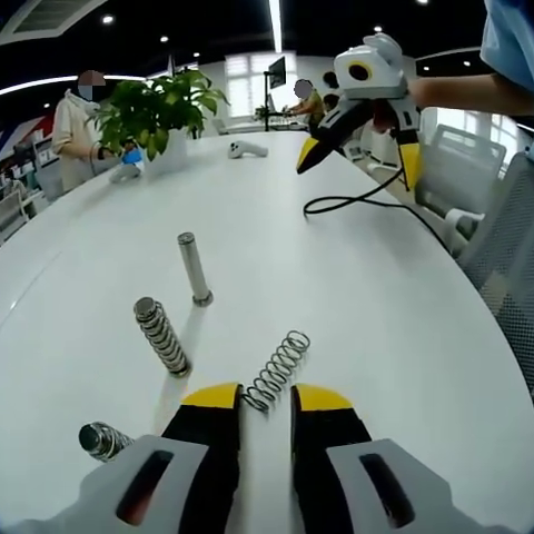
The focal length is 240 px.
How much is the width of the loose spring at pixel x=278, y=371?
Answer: approx. 0.7 inches
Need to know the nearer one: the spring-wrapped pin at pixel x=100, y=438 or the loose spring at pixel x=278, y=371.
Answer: the spring-wrapped pin
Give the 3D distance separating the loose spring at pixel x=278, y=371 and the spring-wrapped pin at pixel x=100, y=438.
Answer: approx. 4.1 inches
